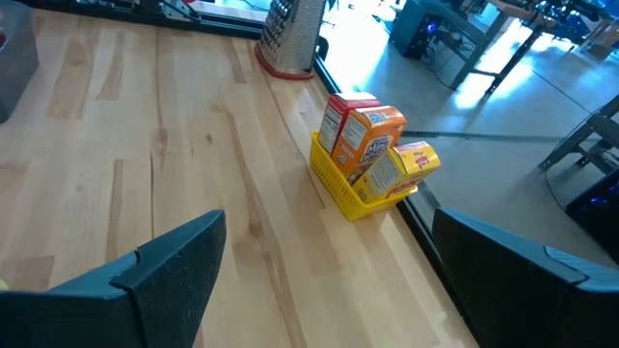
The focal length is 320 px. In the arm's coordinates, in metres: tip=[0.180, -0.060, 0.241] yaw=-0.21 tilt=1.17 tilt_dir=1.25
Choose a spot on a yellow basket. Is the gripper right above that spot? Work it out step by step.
Yellow basket: pixel (355, 209)
Spot straight below the gripper: below the image
Error right in the image ≈ 0.118 m
Error up in the image ≈ 0.211 m
Image right, in the arm's axes = (cos(yaw), sin(yaw)) = (cos(-0.21), sin(-0.21)) = (0.978, -0.208)
Image up, in the arm's axes = (-sin(yaw), cos(yaw)) = (0.208, 0.978)
Move = error right · image right + error up · image up = 0.118 · (0.978, -0.208) + 0.211 · (0.208, 0.978) = (0.159, 0.182) m
Target = tip + move = (0.180, -0.060) + (0.159, 0.182) = (0.339, 0.122) m
Length of the move = √(0.159² + 0.182²) = 0.242 m
Lined up (within 0.02 m)? 0.242 ≥ 0.02, so no
